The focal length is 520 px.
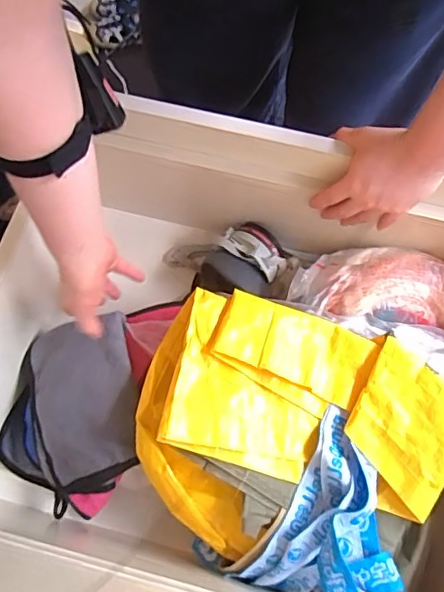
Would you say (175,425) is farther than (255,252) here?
No

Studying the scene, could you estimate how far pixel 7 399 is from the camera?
68.4cm

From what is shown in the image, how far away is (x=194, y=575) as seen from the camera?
24.37 inches

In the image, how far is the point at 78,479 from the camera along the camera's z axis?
613mm

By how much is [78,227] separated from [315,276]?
0.30 m

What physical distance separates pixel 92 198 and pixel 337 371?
0.31 m

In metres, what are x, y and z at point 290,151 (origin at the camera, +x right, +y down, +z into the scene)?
(0.080, -0.168, 0.592)

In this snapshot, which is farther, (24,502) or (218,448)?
(24,502)

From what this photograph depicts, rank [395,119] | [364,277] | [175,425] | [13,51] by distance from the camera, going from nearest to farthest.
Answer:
[13,51]
[175,425]
[364,277]
[395,119]

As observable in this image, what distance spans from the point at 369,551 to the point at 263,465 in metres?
0.13

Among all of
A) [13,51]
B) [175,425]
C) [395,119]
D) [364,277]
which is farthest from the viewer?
[395,119]

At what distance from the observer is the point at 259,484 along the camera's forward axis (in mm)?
533

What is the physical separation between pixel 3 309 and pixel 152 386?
0.19 meters

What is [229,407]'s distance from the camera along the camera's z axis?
21.20 inches

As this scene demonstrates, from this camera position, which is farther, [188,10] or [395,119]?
[395,119]

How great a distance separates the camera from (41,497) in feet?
2.26

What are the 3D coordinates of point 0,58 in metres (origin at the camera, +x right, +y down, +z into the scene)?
(-0.144, -0.155, 0.336)

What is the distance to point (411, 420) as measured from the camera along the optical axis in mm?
533

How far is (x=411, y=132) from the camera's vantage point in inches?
19.74

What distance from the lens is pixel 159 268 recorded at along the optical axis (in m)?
0.79

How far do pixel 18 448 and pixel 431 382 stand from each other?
50.8cm

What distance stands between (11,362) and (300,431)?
14.38 inches

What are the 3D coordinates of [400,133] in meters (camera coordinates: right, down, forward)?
(0.181, -0.166, 0.513)
